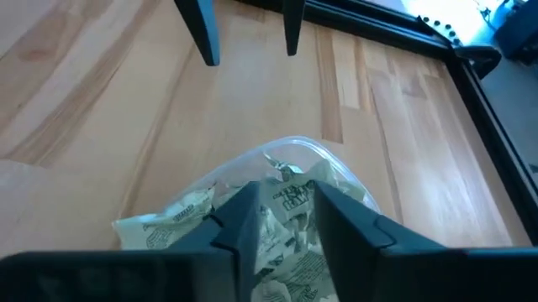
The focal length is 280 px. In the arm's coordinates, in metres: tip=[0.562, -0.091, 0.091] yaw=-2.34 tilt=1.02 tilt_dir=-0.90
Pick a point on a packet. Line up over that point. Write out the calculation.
Packet: at (290, 197)
Going straight down, the gripper lands at: (268, 237)
Offset right in the picture ≈ 0.012 m
Offset up in the picture ≈ 0.023 m
Picture right, in the arm's axes = (cos(yaw), sin(yaw)) = (cos(-2.34), sin(-2.34)) = (-0.696, -0.718)
Picture up, in the arm's axes = (-sin(yaw), cos(yaw)) = (0.718, -0.696)
Move = offset right × picture right + offset up × picture up = 0.012 × (-0.696, -0.718) + 0.023 × (0.718, -0.696) = (0.008, -0.025) m
Goal = tip + move = (0.562, -0.091) + (0.008, -0.025) = (0.570, -0.116) m
Length of the move = √(0.008² + (-0.025)²) = 0.026 m
Lined up before the move (within 0.02 m)? 0.026 ≥ 0.02, so no
